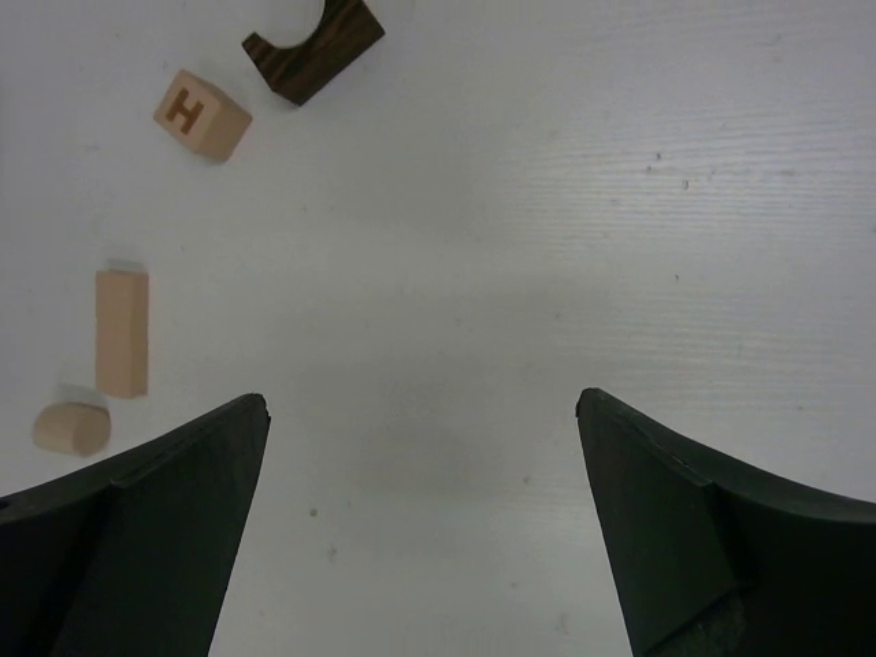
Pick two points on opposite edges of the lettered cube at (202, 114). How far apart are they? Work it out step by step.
Physical size ≈ 3.3 cm
Edge pixels: (185, 146), (218, 89)
Size in the image = √((218 - 185)² + (146 - 89)²) = 66 px
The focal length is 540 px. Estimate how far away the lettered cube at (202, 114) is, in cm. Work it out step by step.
Depth = focal length · physical size / size in the image = 540 · 3.3 / 66 = 27.0 cm
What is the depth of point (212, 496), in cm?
11.3
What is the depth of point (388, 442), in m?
0.307
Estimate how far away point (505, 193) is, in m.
0.274
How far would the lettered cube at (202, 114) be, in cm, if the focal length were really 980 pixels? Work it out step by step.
Depth = focal length · physical size / size in the image = 980 · 3.3 / 66 = 49.0 cm
